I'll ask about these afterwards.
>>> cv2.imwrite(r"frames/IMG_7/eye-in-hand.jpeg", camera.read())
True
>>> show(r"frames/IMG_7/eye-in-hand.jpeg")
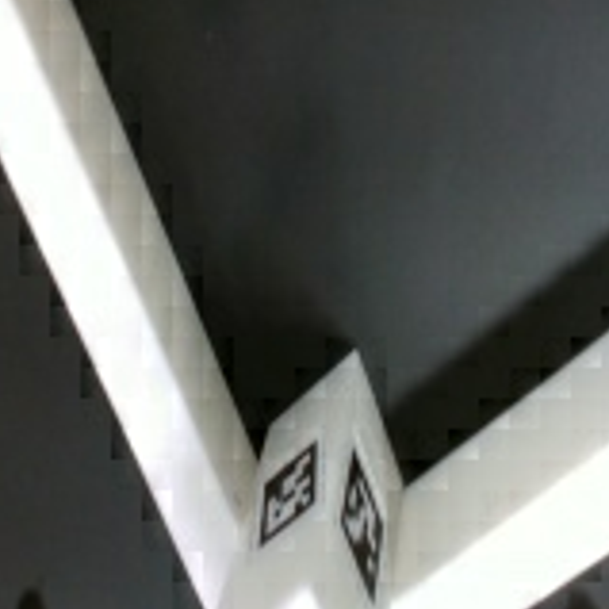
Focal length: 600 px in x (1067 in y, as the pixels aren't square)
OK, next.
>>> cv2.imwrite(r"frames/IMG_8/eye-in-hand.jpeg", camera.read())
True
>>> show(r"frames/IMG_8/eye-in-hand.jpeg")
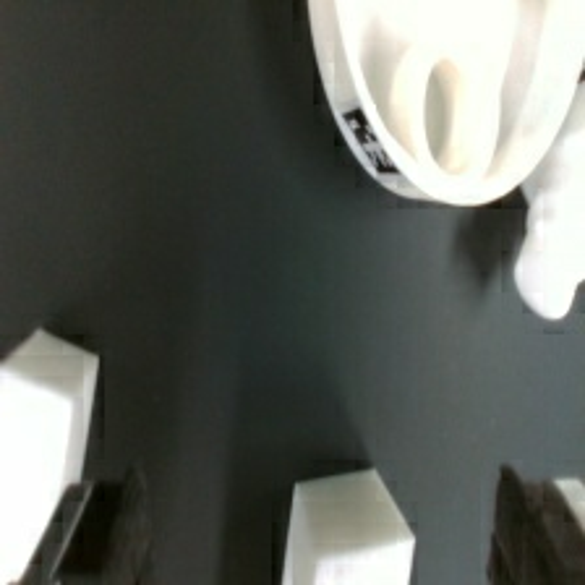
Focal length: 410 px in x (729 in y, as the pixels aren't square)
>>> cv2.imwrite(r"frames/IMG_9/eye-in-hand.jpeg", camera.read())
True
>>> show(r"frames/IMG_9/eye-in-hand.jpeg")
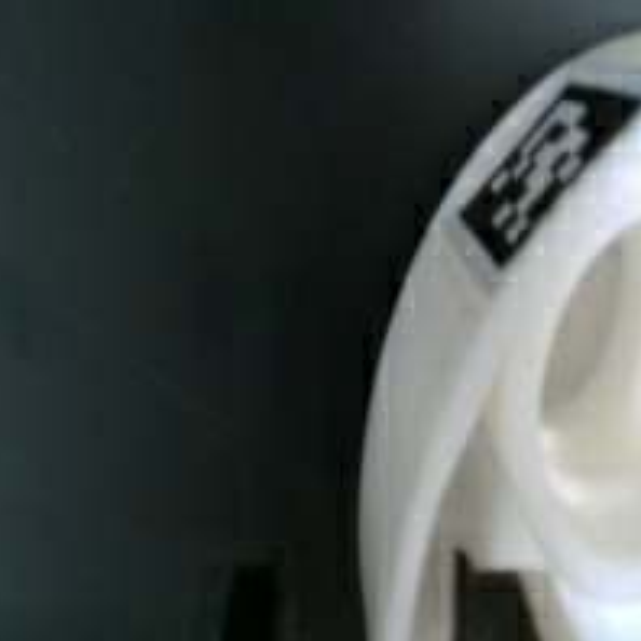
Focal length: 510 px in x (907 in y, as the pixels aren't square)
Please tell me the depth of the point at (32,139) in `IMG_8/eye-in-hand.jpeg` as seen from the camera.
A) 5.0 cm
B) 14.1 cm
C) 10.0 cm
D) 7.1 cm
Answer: B)
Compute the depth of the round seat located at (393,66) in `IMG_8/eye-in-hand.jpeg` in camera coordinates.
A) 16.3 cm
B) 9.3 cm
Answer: A)
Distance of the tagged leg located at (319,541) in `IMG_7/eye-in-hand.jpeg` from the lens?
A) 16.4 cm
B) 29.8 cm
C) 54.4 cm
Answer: A)
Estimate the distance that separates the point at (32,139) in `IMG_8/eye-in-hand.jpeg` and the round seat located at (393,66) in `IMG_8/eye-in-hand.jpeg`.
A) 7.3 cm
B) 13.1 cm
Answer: B)
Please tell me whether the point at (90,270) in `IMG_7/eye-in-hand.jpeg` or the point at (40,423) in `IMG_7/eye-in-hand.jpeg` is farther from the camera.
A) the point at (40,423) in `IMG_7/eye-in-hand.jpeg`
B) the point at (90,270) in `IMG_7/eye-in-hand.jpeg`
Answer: A)
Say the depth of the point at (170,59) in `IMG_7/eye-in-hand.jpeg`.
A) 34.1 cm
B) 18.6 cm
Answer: B)
